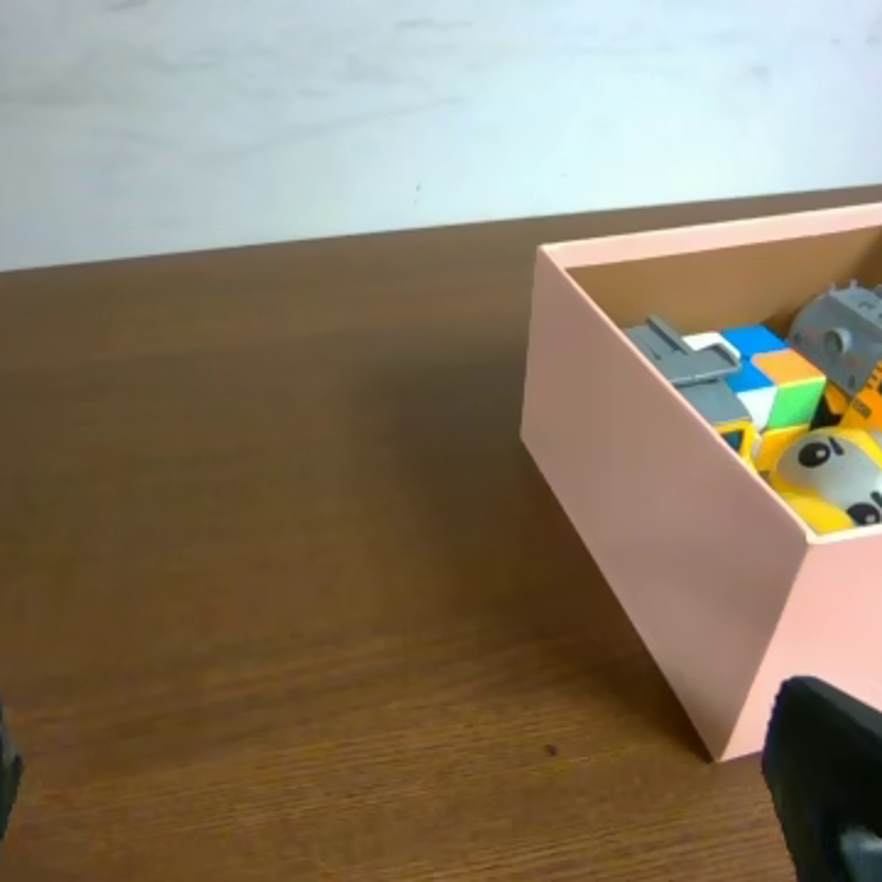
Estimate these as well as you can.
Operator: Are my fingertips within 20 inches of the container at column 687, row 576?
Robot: Yep
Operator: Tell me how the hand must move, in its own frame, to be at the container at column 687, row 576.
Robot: Right 3.9 inches, down 3.3 inches and forward 5.8 inches
